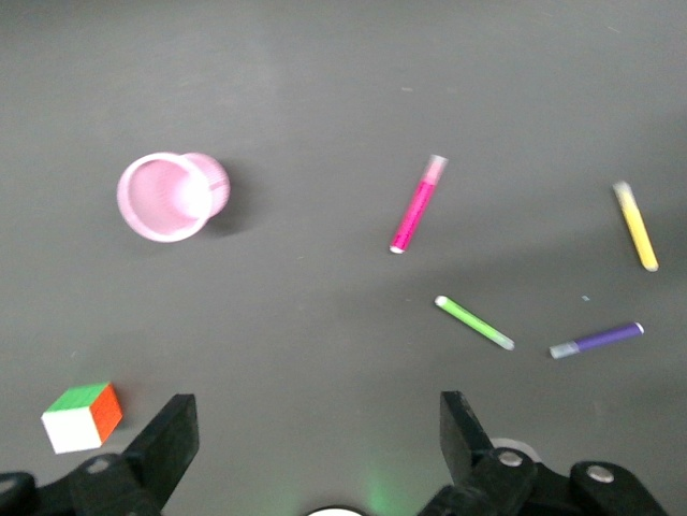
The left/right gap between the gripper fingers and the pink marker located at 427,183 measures 11.2 centimeters right.
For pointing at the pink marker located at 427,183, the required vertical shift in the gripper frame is up.
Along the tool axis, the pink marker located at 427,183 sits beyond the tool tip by 37.6 centimeters.
